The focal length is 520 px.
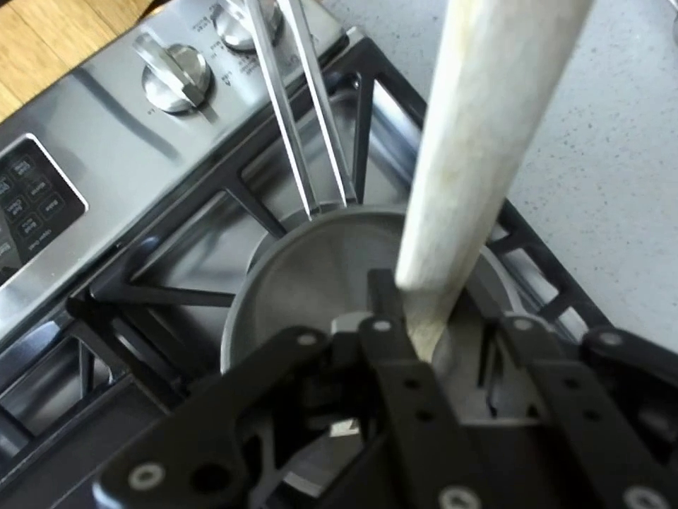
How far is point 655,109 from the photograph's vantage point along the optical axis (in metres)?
0.449

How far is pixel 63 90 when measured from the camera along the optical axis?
1.293 ft

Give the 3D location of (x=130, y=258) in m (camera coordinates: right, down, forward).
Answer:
(-0.150, 0.003, 0.368)

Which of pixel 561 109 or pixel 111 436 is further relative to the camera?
pixel 561 109

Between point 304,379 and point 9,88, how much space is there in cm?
136.9

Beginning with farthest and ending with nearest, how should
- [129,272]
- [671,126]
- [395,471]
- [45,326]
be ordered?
[671,126], [129,272], [45,326], [395,471]

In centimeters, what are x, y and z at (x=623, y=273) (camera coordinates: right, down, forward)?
(25.0, 1.7, 46.3)

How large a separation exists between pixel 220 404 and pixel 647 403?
9.1 centimetres

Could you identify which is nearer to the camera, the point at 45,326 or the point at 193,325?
the point at 45,326

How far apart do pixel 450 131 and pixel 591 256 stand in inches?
15.72

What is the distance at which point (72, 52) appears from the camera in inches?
46.96

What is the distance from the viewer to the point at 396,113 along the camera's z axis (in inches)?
15.93

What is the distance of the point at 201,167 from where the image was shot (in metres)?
0.378

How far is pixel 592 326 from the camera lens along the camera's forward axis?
0.435 meters

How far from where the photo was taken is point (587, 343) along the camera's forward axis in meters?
0.126

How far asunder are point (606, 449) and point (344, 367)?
5.5cm

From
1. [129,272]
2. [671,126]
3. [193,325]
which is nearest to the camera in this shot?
[129,272]

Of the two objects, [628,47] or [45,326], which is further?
[628,47]

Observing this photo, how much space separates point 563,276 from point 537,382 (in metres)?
0.342

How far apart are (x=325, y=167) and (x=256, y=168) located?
5.6cm

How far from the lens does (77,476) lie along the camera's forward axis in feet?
1.160

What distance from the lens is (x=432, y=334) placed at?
16.9cm

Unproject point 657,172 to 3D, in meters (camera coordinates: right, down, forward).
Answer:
(0.274, -0.071, 0.455)
